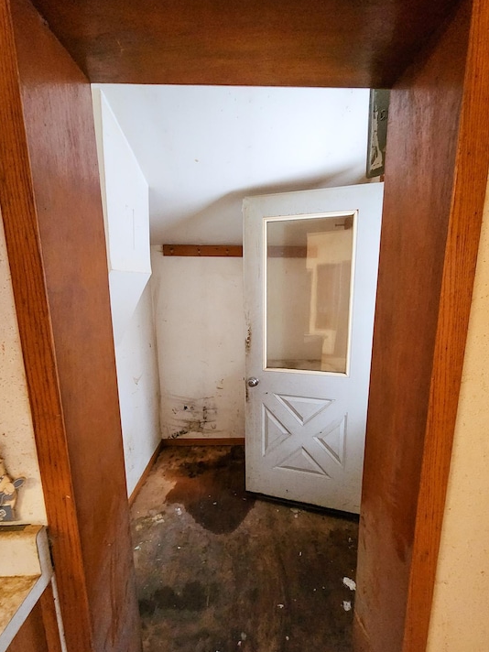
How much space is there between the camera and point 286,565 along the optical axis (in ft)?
4.44

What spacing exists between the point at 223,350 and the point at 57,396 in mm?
2039

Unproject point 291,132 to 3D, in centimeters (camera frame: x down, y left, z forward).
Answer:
(-72, -18, 120)

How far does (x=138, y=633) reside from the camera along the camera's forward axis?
2.76 feet

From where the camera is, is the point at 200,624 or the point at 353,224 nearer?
the point at 200,624

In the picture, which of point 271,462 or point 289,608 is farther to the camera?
point 271,462

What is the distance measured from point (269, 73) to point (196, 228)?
5.22ft

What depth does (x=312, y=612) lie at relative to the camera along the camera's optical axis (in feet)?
3.71

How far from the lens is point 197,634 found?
106 centimetres

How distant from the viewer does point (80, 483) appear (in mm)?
561

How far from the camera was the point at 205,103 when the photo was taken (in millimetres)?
1048

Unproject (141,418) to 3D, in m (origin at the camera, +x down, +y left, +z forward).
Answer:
(0.66, 0.73, 2.10)

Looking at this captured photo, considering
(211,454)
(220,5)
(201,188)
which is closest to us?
(220,5)

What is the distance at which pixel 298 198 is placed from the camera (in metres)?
1.55

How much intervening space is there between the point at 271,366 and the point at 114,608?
125cm

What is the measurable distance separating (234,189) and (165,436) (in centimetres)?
202

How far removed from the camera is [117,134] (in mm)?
1128

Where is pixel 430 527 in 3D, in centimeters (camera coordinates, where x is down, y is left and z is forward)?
(35, -32, 48)

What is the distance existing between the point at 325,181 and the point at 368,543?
1596 millimetres

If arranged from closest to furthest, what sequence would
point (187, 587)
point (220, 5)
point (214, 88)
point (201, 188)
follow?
point (220, 5), point (214, 88), point (187, 587), point (201, 188)

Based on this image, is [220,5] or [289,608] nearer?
[220,5]

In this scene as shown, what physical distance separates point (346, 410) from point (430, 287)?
124 cm

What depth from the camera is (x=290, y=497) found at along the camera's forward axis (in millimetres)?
1761
